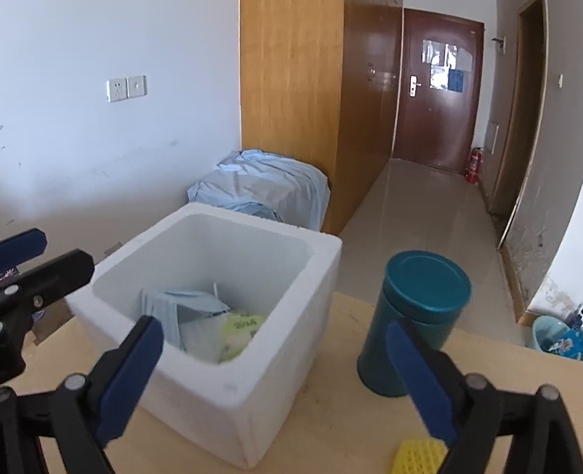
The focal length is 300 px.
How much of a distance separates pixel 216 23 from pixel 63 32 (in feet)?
2.660

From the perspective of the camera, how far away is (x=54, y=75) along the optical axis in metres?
0.628

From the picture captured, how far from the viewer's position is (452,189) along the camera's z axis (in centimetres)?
292.9

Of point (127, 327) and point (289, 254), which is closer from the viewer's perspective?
point (127, 327)

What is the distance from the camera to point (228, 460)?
0.695 feet

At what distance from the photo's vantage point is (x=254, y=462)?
20.8 centimetres

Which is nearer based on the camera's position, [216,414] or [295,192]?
[216,414]

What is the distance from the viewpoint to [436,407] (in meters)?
0.069

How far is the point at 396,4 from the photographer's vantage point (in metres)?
2.263

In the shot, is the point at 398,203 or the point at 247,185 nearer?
the point at 247,185

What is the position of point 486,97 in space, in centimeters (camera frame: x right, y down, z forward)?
(241.0, -169.3, 278.0)

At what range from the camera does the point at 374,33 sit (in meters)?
1.682

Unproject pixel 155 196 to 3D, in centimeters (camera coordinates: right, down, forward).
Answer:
(-60.7, -18.1, 123.3)

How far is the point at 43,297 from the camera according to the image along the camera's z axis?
0.094 m

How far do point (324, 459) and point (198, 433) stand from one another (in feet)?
0.418

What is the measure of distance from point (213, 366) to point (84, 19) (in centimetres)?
114.9

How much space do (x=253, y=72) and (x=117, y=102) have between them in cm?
81.8

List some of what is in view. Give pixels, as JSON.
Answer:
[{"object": "bench", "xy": [534, 364]}]
